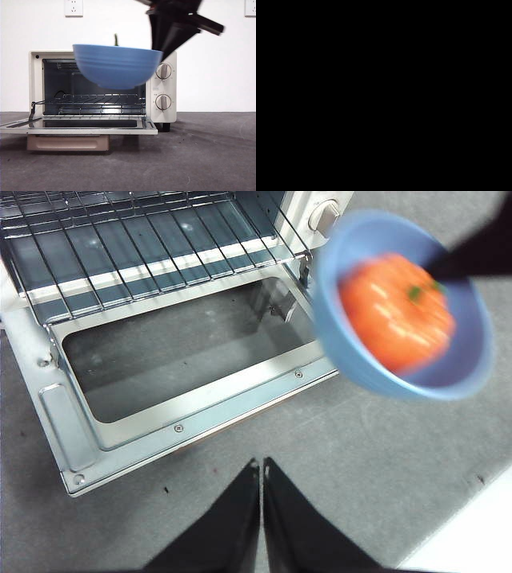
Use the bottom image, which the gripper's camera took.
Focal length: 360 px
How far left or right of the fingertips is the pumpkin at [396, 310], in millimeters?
87 right
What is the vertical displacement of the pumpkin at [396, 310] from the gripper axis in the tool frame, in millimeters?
32 up
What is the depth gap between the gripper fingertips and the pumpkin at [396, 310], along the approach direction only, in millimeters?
135
